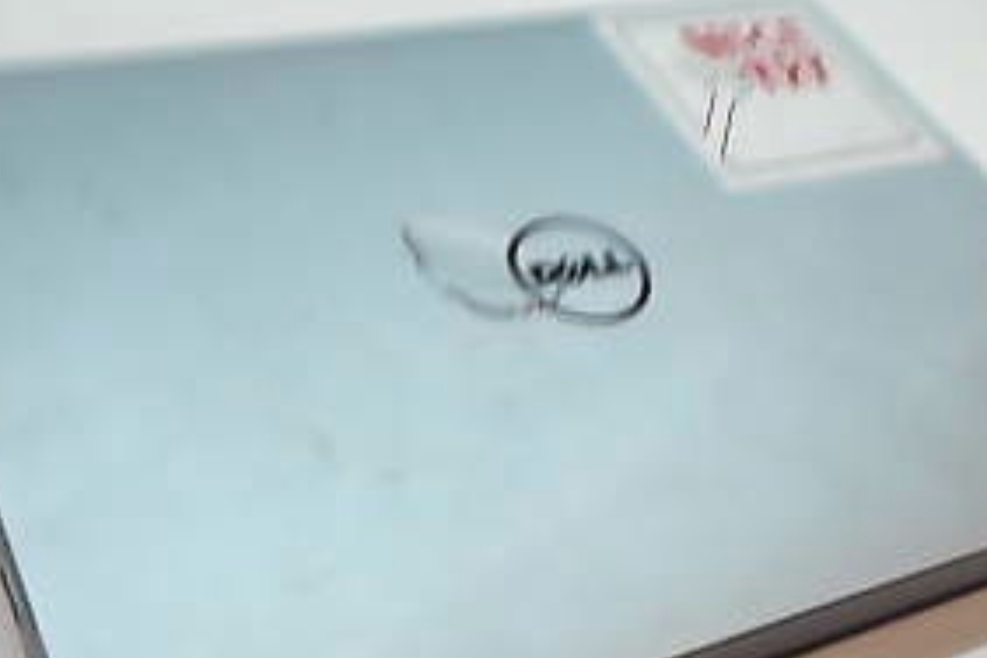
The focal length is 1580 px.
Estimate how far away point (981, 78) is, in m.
0.59
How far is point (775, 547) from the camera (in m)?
0.37
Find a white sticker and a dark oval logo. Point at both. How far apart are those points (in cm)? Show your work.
White sticker: pixel (757, 85), depth ≈ 51.5 cm
Dark oval logo: pixel (579, 264), depth ≈ 42.5 cm
Offset in the image plane ≈ 8.2 cm
Depth offset = 51.5 − 42.5 = 9.0 cm
Straight-line distance = √(offset in the image plane² + depth offset²) = √(8.2² + 9.0²) = 12.2 cm
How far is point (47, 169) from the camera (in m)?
0.40
